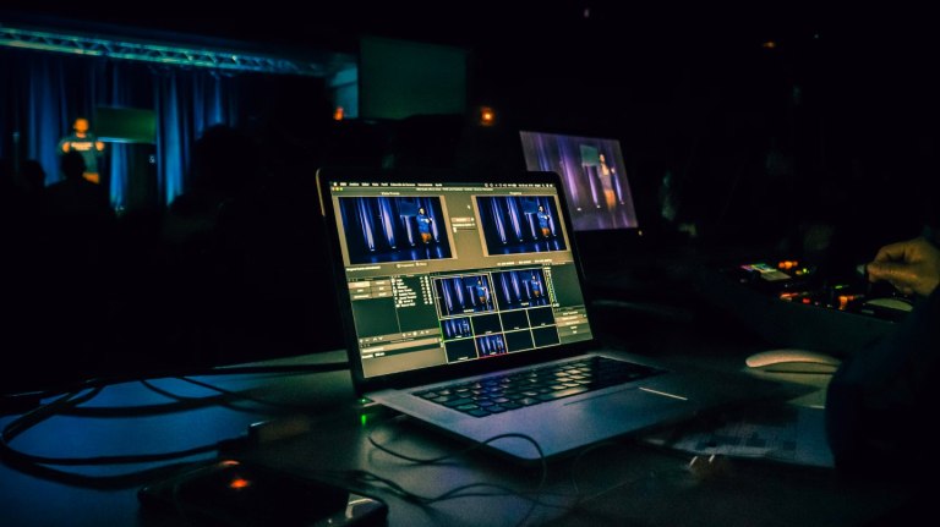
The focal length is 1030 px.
Depth-wise, which is further back, the background monitor near (585, 177) or the laptop keyboard? The background monitor
Give the 3D distance separating the computer mouse near (793, 361) and the laptop near (490, 314). 0.354 m
Camera-to-point at (405, 208) range? 1.115 m
Is the camera closer to the laptop screen bezel near (345, 295) than to the point at (856, 401)? Reply YES or NO. NO
